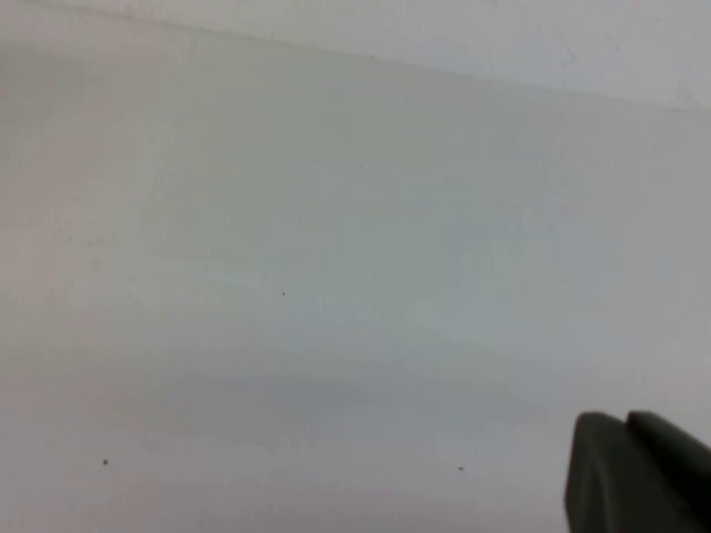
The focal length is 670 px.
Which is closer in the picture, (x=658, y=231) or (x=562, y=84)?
(x=658, y=231)

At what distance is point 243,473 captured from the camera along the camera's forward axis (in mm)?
260

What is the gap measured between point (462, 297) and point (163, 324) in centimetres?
15.3

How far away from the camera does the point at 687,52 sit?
580 millimetres

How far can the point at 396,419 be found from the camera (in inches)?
11.48

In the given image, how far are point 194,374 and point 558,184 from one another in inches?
11.33

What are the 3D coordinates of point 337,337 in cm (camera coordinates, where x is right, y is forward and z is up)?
(-0.8, 32.0, -2.7)

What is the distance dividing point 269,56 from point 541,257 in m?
0.270

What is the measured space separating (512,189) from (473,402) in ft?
0.618

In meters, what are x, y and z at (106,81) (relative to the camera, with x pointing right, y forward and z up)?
(-0.165, 0.455, 0.134)

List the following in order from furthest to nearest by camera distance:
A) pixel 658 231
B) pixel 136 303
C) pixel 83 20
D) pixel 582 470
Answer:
pixel 83 20, pixel 658 231, pixel 136 303, pixel 582 470

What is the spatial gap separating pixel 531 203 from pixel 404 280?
12.8 centimetres

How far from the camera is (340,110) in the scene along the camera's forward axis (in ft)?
1.583

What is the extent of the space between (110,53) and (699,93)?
0.494 meters

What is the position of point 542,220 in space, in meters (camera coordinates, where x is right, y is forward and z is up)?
(0.119, 0.424, 0.038)

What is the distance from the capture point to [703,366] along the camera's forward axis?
351 millimetres

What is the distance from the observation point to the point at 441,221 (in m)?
0.405

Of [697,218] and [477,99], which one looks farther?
[477,99]

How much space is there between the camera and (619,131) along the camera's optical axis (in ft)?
1.757

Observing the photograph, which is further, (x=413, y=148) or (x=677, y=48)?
(x=677, y=48)

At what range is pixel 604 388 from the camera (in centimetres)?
32.8

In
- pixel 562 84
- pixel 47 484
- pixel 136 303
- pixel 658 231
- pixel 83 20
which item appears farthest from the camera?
pixel 562 84

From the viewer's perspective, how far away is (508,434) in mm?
297
